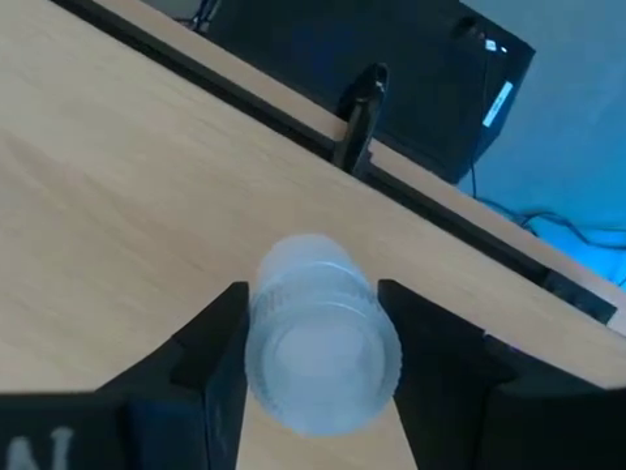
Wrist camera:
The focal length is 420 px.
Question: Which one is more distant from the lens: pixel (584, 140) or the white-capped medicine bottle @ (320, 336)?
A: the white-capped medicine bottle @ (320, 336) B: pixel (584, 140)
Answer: B: pixel (584, 140)

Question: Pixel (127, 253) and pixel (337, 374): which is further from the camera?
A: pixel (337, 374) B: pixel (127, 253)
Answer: B: pixel (127, 253)

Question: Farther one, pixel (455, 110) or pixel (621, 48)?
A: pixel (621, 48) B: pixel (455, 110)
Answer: A: pixel (621, 48)

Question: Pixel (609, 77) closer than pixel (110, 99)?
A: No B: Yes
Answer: A: No

